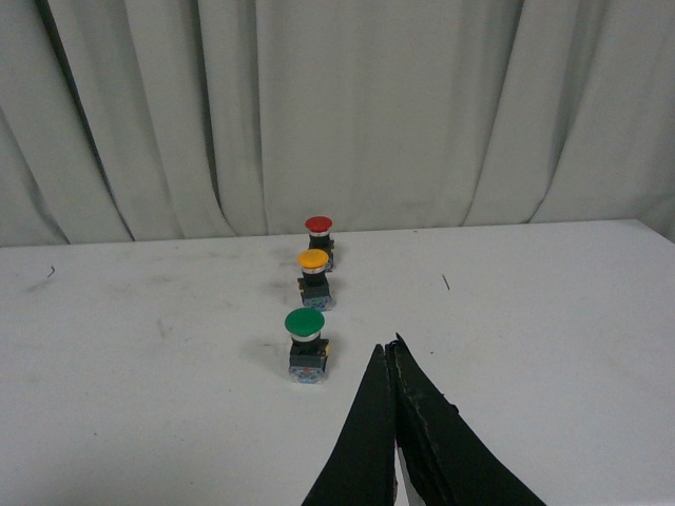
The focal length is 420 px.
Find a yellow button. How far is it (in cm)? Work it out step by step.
Location: (312, 258)
Opposite edges: (297, 258), (328, 258)
Size in pixels = 328 - 297 = 31 px
Real size ~ 3.7 cm
Distance = focal length * real size / size in pixels = 420 * 3.7 / 31 = 50.1 cm
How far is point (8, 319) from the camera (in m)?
0.537
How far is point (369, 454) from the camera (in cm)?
6.4
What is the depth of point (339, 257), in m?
0.646
